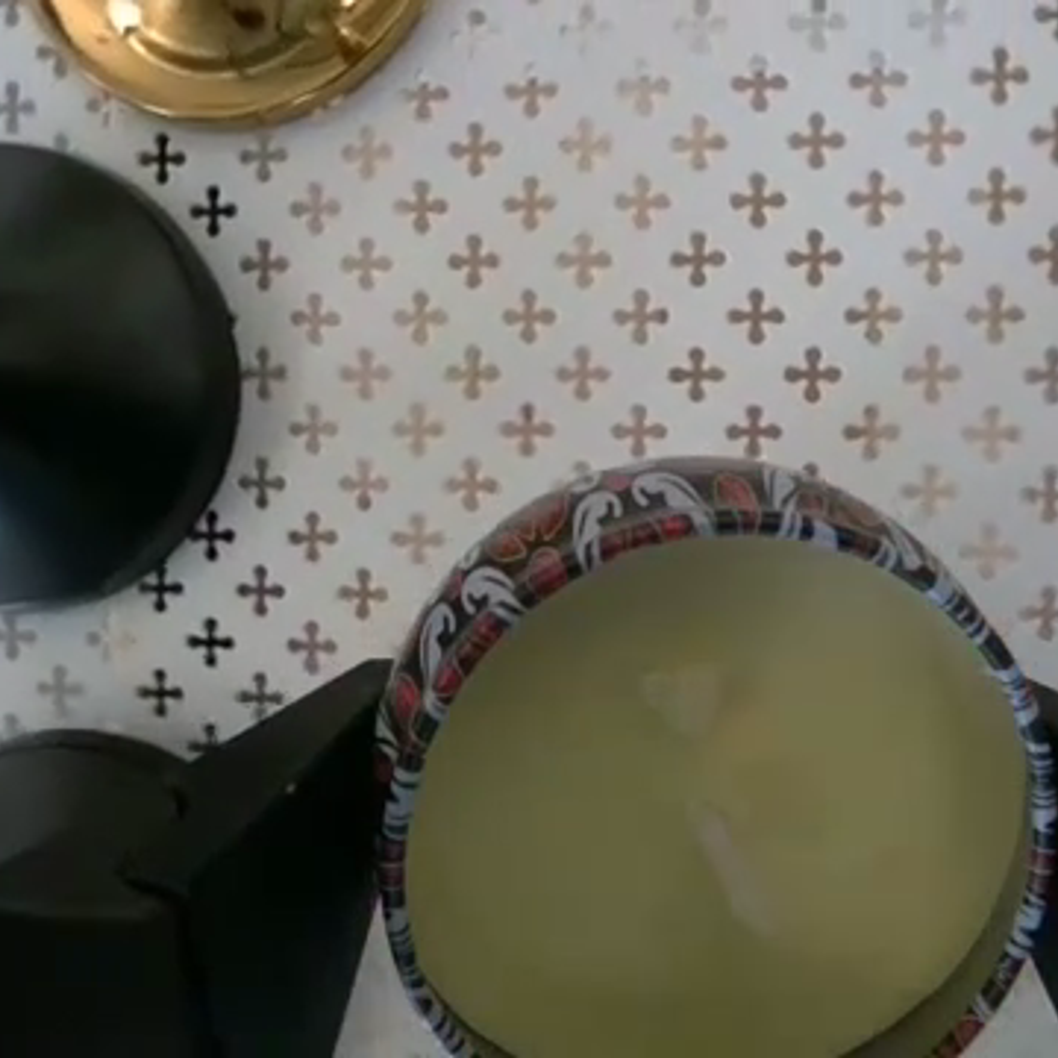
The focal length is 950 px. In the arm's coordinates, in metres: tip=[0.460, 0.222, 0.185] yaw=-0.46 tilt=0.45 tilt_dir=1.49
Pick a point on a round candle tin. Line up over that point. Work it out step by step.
Round candle tin: pixel (709, 794)
Going straight down, the gripper lands at: (688, 704)
Offset right in the picture ≈ 0.002 m
Offset up in the picture ≈ -0.009 m
Picture right, in the arm's axes = (cos(yaw), sin(yaw)) = (cos(-0.46), sin(-0.46)) = (0.896, -0.444)
Picture up, in the arm's axes = (-sin(yaw), cos(yaw)) = (0.444, 0.896)
Move = offset right * picture right + offset up * picture up = 0.002 * (0.896, -0.444) + (-0.009) * (0.444, 0.896) = (-0.002, -0.009) m
Target = tip + move = (0.460, 0.222) + (-0.002, -0.009) = (0.458, 0.213) m
Distance to move = sqrt((-0.002)^2 + (-0.009)^2) = 0.009 m
Lined up already (within 0.02 m)? 0.009 < 0.02, so yes
